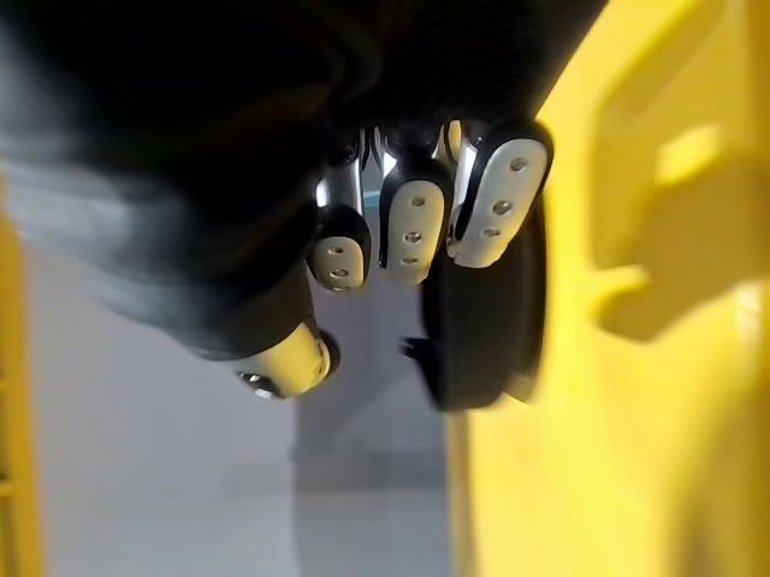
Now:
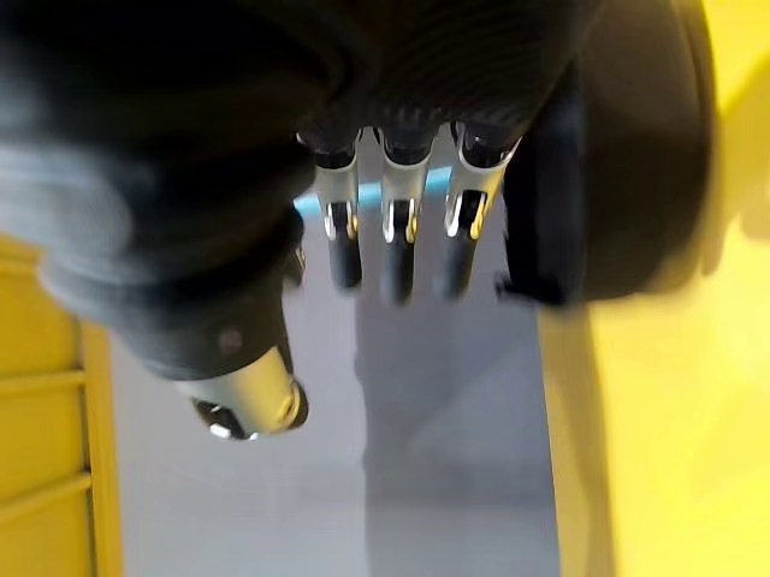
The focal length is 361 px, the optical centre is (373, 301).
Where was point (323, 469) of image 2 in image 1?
[251, 464]
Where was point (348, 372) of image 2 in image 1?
hidden
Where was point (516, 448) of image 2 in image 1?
[430, 441]
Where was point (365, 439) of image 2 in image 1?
[294, 435]
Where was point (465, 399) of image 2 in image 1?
[387, 398]
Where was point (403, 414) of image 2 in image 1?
[331, 411]
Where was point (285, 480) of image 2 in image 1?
[213, 476]
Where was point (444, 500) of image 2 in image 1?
[365, 489]
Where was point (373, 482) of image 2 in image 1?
[300, 475]
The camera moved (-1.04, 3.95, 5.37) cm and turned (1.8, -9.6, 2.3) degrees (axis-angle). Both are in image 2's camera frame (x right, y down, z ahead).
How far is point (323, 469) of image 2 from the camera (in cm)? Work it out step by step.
Match in image 1: (251, 464)
Lens distortion: small
Corrected for the turn = (251, 464) rotated by (-1.8, 9.6, -2.3) degrees = (321, 475)
Shift in y = 475 − 469 = 6 px, too small to triangulate
Depth ≈ 81.7 cm
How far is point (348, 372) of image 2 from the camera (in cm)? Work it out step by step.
Match in image 1: hidden, so can't triangulate
Depth ≈ 81.9 cm
